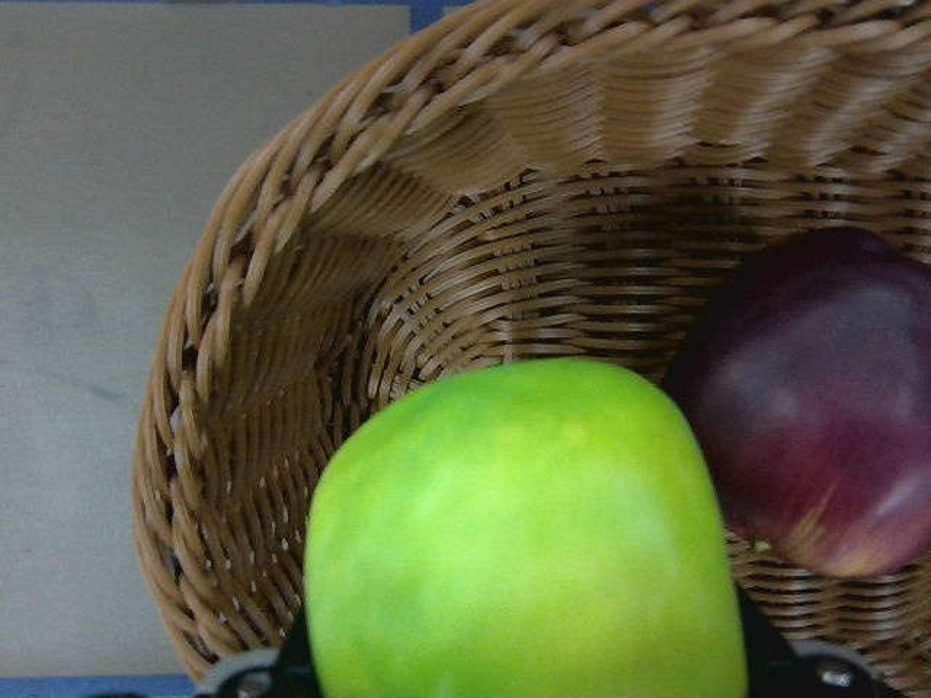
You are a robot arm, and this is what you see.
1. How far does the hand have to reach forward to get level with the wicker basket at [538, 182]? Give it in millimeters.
52
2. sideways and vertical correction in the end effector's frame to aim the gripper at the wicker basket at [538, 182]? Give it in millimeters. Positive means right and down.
[+9, -102]
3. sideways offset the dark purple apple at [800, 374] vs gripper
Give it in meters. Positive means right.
+0.065
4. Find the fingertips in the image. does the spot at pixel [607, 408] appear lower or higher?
higher
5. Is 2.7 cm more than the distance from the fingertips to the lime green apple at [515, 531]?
no
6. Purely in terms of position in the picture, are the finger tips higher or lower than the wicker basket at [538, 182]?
lower
